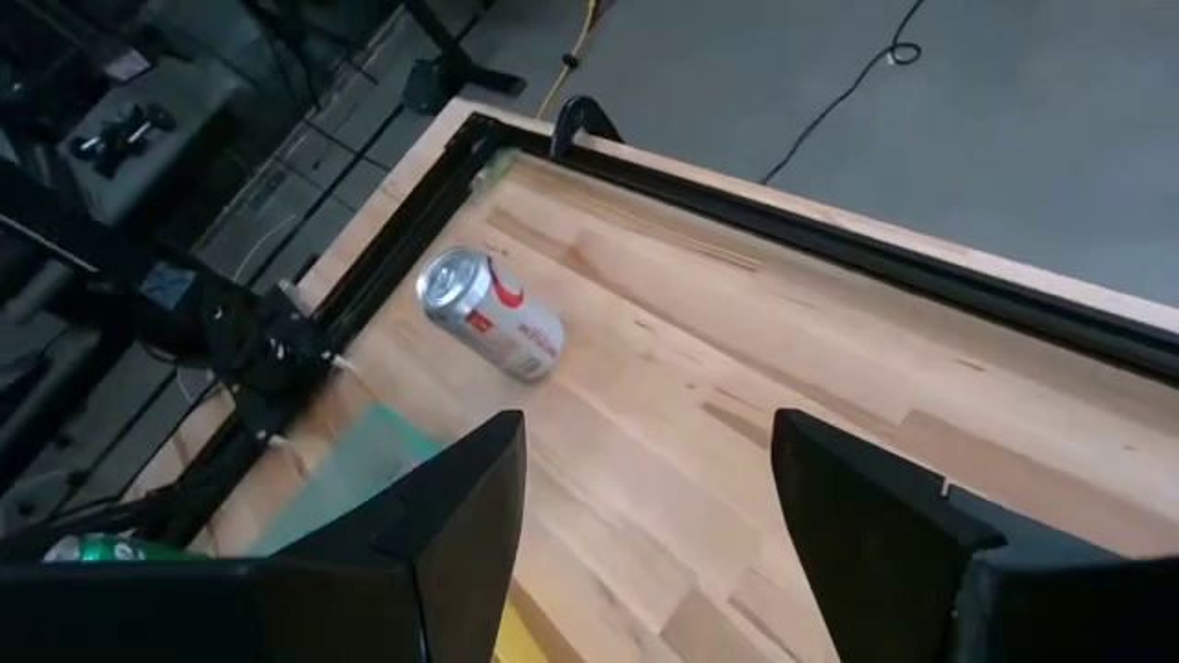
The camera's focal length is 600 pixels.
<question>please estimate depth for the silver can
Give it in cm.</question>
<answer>45.2 cm.</answer>
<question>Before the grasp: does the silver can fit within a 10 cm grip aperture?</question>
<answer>Yes.</answer>
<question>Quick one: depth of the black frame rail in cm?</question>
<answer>62.9 cm.</answer>
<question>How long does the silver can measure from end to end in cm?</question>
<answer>12.4 cm.</answer>
